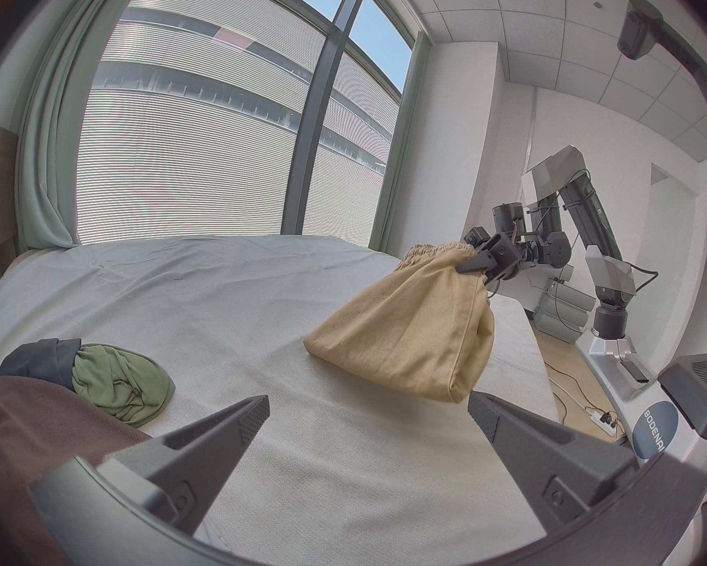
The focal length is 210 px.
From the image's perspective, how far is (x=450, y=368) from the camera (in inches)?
6.97

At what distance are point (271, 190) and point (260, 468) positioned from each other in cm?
149.3

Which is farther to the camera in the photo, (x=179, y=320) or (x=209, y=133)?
(x=209, y=133)

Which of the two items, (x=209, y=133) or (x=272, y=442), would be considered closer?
(x=272, y=442)

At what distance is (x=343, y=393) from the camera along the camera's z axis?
0.266 meters

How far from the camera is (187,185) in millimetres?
881

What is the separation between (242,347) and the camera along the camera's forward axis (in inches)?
11.93

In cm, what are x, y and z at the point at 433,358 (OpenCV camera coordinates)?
(7.9, 7.5, 19.3)

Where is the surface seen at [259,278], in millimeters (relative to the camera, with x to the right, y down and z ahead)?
(-267, -14, 574)

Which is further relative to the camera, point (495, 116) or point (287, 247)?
point (495, 116)

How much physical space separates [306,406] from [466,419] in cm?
22.6

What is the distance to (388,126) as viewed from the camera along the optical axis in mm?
1802

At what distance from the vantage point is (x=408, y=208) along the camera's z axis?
2020mm

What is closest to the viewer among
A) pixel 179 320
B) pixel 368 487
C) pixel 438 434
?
pixel 368 487

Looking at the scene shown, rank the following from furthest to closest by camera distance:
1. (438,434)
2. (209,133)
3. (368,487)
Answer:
(209,133) > (438,434) > (368,487)

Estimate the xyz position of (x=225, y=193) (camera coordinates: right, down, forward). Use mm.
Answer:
(-743, -521, 1078)

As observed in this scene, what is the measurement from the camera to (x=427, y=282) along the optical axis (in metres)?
0.257

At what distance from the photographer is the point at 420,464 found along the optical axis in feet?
0.589

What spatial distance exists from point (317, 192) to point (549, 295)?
8.096 ft

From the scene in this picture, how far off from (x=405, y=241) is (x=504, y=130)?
1.876 metres

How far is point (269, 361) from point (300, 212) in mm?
1332

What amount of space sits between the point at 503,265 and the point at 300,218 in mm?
1403

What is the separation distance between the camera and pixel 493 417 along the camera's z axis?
6.6cm
